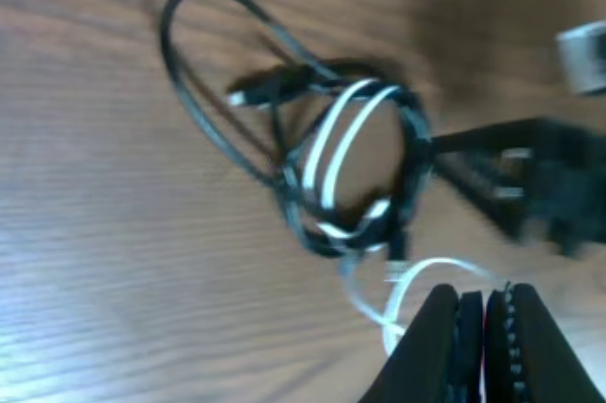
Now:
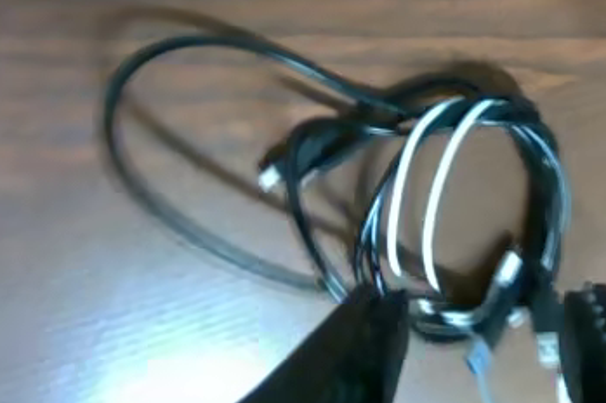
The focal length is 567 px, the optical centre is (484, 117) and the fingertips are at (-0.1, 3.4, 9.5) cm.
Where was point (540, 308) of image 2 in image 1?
[395, 243]
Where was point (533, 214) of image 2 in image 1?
[401, 177]
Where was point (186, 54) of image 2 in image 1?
out of view
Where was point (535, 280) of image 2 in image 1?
[396, 221]
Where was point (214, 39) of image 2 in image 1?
out of view
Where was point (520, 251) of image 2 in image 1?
[389, 198]
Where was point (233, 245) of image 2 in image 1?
[221, 134]
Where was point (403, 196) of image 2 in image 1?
[328, 139]
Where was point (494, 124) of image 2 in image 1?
[394, 104]
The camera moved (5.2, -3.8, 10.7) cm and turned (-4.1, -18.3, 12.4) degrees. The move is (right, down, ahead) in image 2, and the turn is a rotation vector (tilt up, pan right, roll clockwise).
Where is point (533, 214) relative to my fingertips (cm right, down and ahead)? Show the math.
Match in image 1: (401, 177)
Lens distortion: small
With the camera's turn undone = (401, 177) rotated by (4.1, 18.3, -12.4) degrees = (593, 133)
Parallax in y = 133 - 214 = -81 px
Pixels from centre = 133 - 117 = 16 px
Depth = (focal length · move down - pixels from centre · move ahead) / parallax = (567 · (-3.8) - 16 · 10.7) / (-81) = (-2154.6 - 171.2) / (-81) = -2325.8 / (-81) = 28.7 cm
Right of the camera = (x - centre x) · depth / focal length = (533 - 484) · 28.7 / 567 = 2.5 cm
Down from the camera = (y - centre y) · depth / focal length = (214 - 117) · 28.7 / 567 = 4.9 cm
Offset = (right, down, depth) - fingertips = (2.5, 4.9, 28.7) - (-0.1, 3.4, 9.5) = (2.6, 1.5, 19.2) cm
Would closing now pinch that exact spot? no
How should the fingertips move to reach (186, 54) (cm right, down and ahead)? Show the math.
Match in image 1: out of view, so can't triangulate
Depth ≈ 21.4 cm
Right of the camera ≈ -11.4 cm
Down from the camera ≈ -2.4 cm
Offset = (right, down, depth) - fingertips = (-11.4, -2.4, 21.4) - (-0.1, 3.4, 9.5) = (-11.3, -5.8, 11.9) cm
Would closing now pinch that exact spot? no
